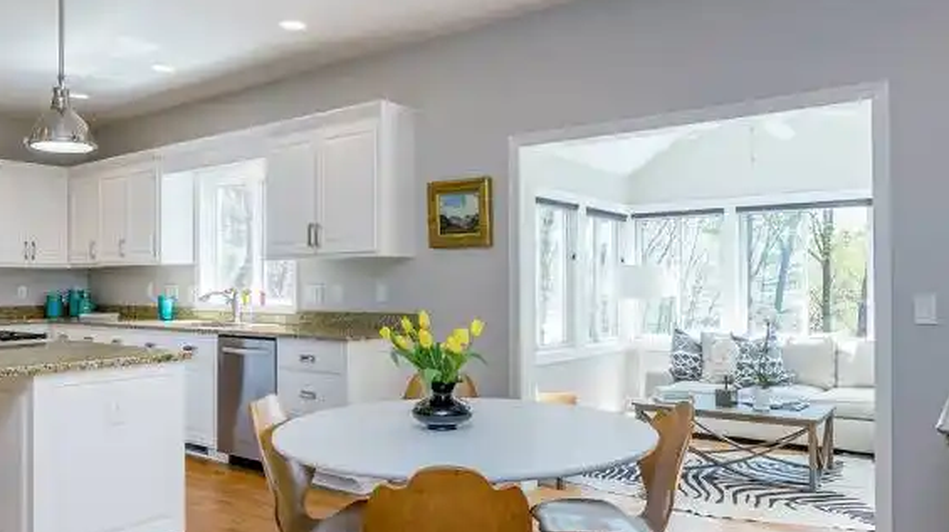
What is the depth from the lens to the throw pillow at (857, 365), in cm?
570.7
